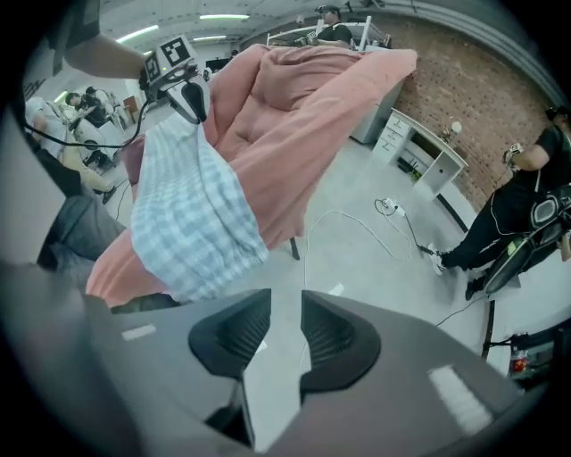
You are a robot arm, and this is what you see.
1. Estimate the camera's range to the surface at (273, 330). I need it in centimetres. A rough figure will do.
Roughly 54 cm.
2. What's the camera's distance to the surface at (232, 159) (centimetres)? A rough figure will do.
Depth: 44 cm.
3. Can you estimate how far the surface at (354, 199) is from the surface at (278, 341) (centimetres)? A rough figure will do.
I get 114 cm.
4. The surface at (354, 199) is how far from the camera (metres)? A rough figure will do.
The depth is 1.09 m.
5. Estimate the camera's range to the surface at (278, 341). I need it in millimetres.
I'd estimate 511 mm.
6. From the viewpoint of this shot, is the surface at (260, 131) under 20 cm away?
Nope.
